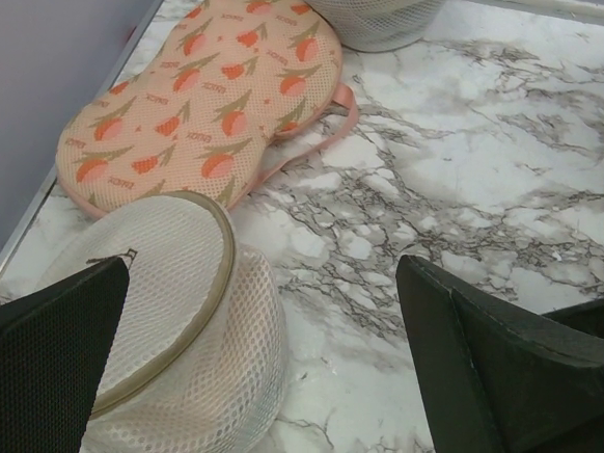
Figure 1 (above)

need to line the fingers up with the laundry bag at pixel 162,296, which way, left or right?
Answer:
left
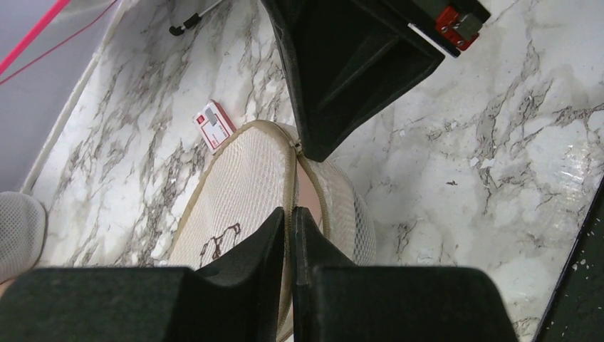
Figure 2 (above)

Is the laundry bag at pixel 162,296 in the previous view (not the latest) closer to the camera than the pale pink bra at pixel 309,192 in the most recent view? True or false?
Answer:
False.
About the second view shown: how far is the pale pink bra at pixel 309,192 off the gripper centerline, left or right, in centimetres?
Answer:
1.0 to the right
